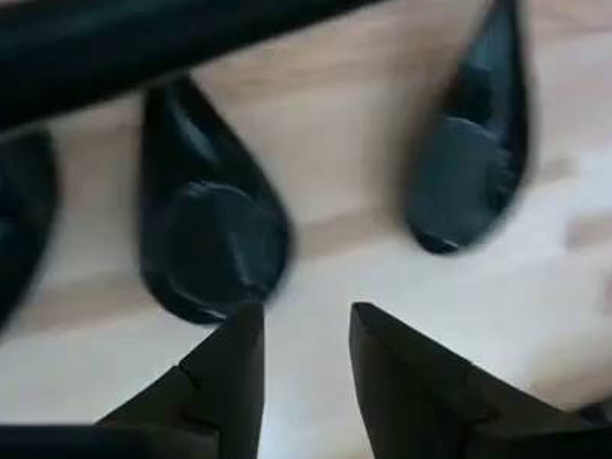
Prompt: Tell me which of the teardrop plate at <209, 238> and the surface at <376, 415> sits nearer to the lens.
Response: surface at <376, 415>

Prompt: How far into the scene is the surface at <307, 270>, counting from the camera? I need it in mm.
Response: 184

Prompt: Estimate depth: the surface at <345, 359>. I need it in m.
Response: 0.205

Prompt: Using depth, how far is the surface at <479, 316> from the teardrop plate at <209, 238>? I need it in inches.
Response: 5.0

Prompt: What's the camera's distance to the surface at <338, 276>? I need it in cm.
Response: 18.9

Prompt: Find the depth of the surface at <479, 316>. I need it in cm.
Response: 22.1

